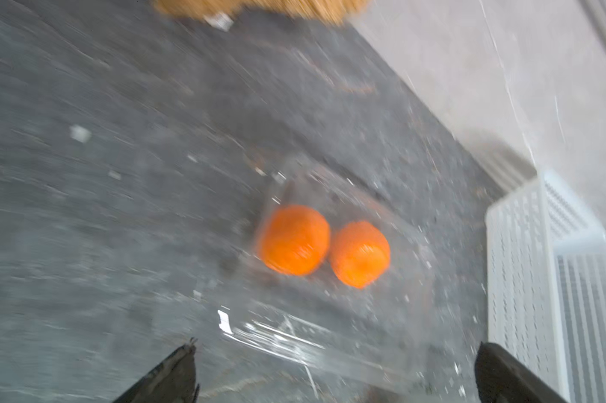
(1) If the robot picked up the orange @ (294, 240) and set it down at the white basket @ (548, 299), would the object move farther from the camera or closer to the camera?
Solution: Farther
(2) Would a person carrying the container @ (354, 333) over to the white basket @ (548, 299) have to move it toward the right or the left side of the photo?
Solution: Right
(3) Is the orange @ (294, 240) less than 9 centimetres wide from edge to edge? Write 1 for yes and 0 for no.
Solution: 1
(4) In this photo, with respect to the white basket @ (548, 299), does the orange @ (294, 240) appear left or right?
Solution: Left
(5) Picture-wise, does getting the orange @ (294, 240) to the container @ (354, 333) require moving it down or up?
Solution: Down
